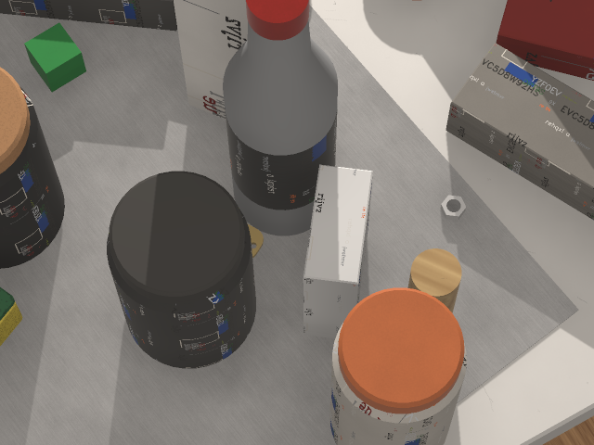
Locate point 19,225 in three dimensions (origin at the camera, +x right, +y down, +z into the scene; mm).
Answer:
(-154, 2, 934)

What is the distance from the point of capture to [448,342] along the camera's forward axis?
2.697 feet

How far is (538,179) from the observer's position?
0.993 m

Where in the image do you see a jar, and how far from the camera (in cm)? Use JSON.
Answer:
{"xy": [396, 371], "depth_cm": 81.7}

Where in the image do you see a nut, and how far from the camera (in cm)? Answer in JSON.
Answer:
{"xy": [456, 201], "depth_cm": 99.4}

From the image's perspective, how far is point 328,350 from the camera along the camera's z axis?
0.964 metres

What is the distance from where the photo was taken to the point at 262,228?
98.7 cm

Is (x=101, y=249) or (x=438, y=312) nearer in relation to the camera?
(x=438, y=312)

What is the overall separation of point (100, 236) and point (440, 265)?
21.4cm

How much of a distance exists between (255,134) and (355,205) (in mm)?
69

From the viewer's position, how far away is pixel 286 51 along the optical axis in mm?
810

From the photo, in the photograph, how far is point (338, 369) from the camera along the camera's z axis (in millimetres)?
836

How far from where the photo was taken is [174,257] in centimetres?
85.6

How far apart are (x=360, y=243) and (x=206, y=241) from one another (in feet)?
0.274

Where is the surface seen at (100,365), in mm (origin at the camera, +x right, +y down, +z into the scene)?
(-112, 82, 962)

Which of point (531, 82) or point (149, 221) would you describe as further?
point (531, 82)

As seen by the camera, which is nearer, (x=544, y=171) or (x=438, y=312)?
(x=438, y=312)

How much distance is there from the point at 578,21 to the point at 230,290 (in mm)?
294

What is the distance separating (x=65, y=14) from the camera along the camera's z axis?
1038 mm
